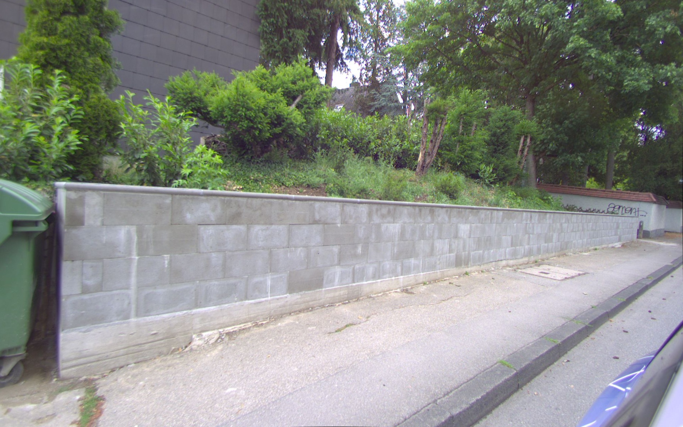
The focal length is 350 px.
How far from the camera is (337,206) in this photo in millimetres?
4323

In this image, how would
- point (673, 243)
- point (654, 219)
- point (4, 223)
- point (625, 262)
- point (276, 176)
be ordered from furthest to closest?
point (654, 219) > point (673, 243) > point (625, 262) > point (276, 176) > point (4, 223)

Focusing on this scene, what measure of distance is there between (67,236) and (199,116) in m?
3.80

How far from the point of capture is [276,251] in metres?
3.76

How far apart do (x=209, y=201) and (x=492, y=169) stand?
1106 cm

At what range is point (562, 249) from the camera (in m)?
9.79

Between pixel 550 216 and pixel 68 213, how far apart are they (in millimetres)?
9789

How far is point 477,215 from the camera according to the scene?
6559mm

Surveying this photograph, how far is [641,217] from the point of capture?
18.3 meters

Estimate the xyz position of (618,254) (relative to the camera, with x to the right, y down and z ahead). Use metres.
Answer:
(8.43, 1.29, 10.58)

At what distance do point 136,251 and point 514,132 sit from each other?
41.8 feet

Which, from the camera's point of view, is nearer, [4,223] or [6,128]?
[4,223]

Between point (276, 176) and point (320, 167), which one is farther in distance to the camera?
point (320, 167)

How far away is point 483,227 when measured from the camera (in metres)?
6.68

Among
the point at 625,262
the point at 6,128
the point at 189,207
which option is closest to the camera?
the point at 189,207

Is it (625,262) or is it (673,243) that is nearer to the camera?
(625,262)

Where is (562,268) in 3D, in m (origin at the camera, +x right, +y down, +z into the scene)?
(4.76, 1.21, 7.46)

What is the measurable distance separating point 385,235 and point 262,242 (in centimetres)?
190

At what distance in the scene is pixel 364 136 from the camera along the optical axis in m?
9.66

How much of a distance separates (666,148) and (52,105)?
2543 centimetres

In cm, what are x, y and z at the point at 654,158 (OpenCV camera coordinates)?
(1756, -273, 1952)

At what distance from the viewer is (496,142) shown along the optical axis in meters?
12.7

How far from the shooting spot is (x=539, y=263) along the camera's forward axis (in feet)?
26.3
